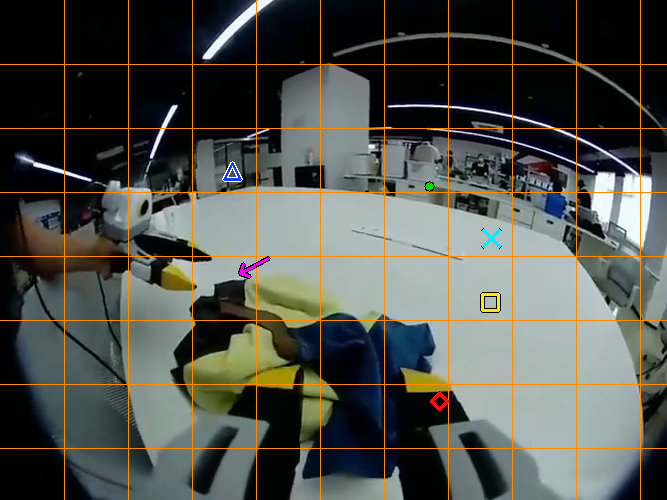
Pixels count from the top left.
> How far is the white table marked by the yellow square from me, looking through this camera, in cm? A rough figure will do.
Roughly 29 cm.
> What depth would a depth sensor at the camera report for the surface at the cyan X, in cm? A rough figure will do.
Roughly 54 cm.
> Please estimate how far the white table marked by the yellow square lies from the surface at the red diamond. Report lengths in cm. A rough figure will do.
Roughly 29 cm.
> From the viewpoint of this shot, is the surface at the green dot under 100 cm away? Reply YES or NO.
NO.
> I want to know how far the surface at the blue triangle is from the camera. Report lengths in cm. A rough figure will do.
Roughly 502 cm.
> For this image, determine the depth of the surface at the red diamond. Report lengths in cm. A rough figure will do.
Roughly 7 cm.
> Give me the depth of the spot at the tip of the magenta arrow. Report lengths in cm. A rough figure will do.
Roughly 38 cm.
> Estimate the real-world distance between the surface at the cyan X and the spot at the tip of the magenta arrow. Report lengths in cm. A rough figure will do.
Roughly 66 cm.
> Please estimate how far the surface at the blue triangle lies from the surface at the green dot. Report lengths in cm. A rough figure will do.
Roughly 519 cm.
